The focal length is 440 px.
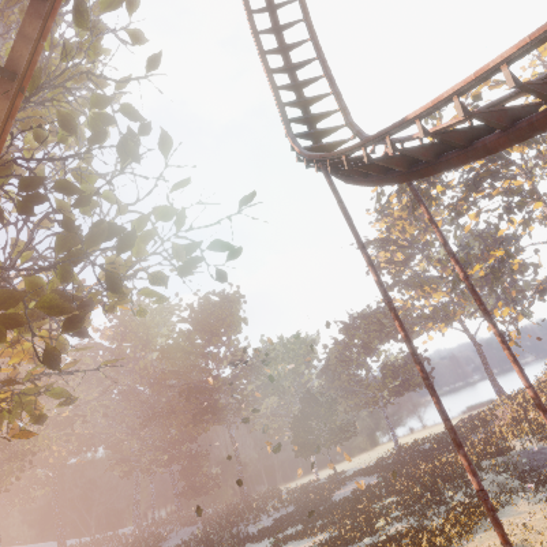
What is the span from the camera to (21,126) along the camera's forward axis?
33.0ft

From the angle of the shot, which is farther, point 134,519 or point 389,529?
point 134,519

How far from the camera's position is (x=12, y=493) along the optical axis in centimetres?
6776

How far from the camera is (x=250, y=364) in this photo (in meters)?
58.0

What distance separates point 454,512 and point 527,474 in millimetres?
10896

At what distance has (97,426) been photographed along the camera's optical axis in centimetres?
7290

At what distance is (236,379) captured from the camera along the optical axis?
2230 inches

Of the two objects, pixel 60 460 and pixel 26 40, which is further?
pixel 60 460

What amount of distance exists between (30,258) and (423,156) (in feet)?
27.1

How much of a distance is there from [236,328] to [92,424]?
29.7 meters

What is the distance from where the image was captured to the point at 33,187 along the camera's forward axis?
5454 mm

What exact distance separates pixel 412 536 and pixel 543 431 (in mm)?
19880

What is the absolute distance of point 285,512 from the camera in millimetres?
43583

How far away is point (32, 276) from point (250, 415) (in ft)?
191

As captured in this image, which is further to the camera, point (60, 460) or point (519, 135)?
point (60, 460)

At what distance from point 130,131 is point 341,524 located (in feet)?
95.7

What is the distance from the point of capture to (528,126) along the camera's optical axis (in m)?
7.12

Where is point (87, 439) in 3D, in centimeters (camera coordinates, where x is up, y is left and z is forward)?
(-2470, 2859, 6929)

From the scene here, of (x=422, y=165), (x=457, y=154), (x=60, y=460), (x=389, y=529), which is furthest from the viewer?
(x=60, y=460)

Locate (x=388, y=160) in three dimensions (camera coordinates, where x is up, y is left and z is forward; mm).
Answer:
(2620, -2555, 9705)

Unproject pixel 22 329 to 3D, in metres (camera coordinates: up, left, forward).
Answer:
(-1.09, 5.22, 9.00)

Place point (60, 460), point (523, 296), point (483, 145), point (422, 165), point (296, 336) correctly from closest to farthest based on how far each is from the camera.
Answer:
point (483, 145) < point (422, 165) < point (296, 336) < point (523, 296) < point (60, 460)

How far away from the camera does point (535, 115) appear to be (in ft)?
23.1
